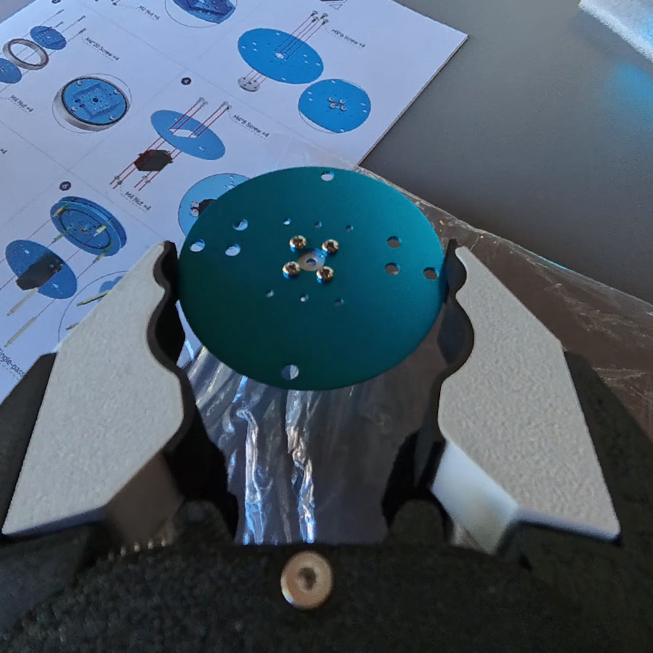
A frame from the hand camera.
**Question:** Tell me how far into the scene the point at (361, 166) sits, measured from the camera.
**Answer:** 7.6in, roughly.

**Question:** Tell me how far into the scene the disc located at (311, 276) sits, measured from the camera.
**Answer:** 4.9in, roughly.

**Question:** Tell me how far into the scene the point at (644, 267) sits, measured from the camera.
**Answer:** 7.1in, roughly.

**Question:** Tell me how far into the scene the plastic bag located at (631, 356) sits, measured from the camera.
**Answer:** 6.6in, roughly.

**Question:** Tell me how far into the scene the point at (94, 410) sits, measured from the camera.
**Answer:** 3.0in, roughly.

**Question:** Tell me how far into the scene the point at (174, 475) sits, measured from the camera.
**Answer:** 2.8in, roughly.

